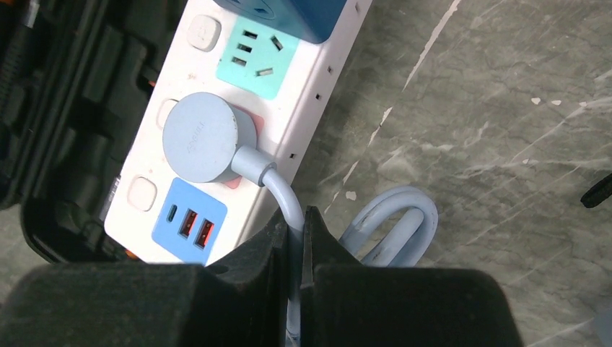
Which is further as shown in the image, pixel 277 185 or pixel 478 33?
pixel 478 33

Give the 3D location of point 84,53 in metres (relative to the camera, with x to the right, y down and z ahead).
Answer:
(-0.157, -0.082, 0.213)

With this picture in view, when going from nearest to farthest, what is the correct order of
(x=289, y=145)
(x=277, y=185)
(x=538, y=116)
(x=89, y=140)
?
(x=277, y=185)
(x=289, y=145)
(x=538, y=116)
(x=89, y=140)

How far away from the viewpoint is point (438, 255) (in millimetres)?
198

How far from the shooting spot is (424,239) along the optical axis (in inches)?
5.75

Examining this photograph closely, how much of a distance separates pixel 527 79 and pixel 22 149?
34.5 cm

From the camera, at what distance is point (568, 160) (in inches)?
7.07

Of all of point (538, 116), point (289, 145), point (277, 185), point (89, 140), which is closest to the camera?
point (277, 185)

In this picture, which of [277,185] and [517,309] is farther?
[517,309]

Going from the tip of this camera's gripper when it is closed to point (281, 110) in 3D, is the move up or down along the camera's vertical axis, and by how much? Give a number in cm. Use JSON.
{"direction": "up", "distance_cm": 4.5}

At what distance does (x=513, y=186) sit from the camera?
18.7 cm

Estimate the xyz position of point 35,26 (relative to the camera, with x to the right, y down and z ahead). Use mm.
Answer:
(-194, -102, 218)

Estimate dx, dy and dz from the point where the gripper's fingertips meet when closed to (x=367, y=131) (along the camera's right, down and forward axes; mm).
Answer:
(42, -45, 53)

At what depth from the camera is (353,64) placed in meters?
0.20

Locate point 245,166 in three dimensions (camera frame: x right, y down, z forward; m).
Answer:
(-0.025, -0.002, 0.120)

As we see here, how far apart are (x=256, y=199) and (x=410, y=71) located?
126mm

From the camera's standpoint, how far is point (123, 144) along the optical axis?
216mm

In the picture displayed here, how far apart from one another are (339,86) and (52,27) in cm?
20.8

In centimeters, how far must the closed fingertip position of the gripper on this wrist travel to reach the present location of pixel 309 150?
7.0

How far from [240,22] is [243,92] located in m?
0.03

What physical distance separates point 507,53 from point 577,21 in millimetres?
38

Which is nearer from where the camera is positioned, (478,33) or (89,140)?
(478,33)

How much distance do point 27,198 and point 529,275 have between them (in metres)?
0.35

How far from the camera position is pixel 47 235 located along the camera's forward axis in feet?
0.76

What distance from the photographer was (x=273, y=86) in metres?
0.14

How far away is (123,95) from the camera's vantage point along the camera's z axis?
21.4 cm

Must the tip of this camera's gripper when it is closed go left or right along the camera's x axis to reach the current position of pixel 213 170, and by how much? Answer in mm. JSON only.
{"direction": "left", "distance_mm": 33}
